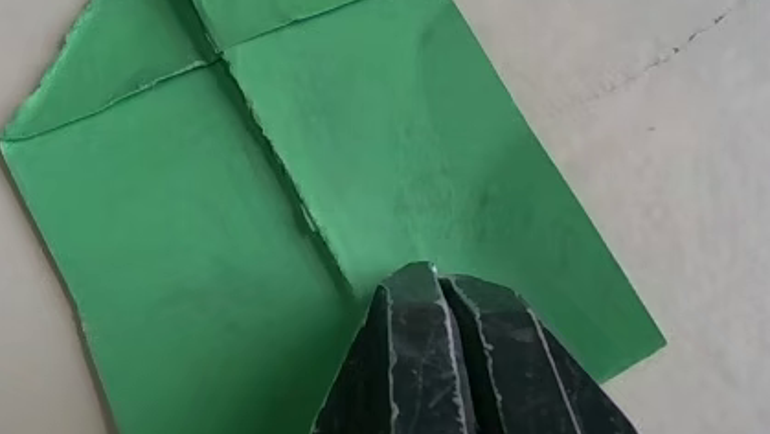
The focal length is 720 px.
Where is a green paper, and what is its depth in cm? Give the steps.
Location: (272, 118)
Edge pixels: (51, 255), (474, 41)
Apparent span = sqrt((474 - 51)^2 + (255 - 41)^2) = 474 px
Actual span ≈ 7.6 cm
Depth = focal length * actual span / apparent span = 720 * 7.6 / 474 = 11.5 cm
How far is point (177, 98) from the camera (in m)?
0.121
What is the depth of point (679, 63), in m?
0.124
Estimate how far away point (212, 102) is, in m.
0.121
